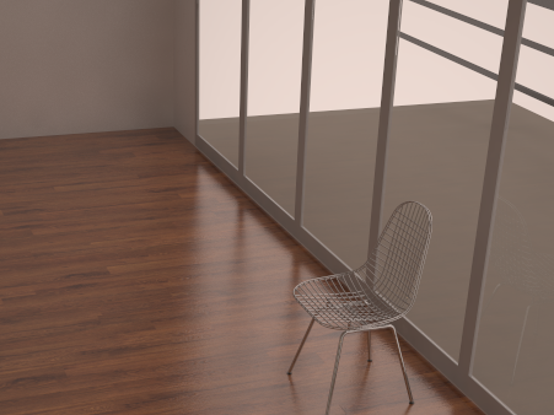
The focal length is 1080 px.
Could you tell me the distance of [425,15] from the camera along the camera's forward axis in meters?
5.25

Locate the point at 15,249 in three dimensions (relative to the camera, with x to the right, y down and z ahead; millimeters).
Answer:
(-1586, 258, 6640)

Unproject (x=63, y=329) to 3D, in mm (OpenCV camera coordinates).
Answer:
(-1118, 633, 5653)

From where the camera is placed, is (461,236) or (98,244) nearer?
(461,236)

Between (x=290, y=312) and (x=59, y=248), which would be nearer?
(x=290, y=312)

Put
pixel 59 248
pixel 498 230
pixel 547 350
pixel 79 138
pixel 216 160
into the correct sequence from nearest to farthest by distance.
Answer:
pixel 547 350, pixel 498 230, pixel 59 248, pixel 216 160, pixel 79 138

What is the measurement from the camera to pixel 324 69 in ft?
20.8

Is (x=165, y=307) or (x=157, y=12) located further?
(x=157, y=12)

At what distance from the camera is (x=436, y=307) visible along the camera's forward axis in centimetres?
535

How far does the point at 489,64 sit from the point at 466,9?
0.97ft

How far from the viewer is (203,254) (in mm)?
6686

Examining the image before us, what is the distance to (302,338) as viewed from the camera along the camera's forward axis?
567cm

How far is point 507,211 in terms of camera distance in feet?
15.5

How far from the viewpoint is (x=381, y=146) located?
5.75 meters

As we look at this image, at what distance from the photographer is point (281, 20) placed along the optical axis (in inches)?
270

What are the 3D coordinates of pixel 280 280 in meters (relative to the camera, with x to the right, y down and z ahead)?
(0.02, 0.42, 6.36)

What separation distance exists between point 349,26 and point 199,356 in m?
1.94

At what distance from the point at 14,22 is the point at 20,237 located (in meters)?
2.30

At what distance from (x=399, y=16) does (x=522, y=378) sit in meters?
1.89

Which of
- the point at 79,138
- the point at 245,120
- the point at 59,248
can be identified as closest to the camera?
the point at 59,248

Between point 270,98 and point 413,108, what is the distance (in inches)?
73.7

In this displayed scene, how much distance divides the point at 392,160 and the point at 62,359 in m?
1.95

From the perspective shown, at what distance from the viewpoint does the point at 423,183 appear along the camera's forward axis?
5.39 metres
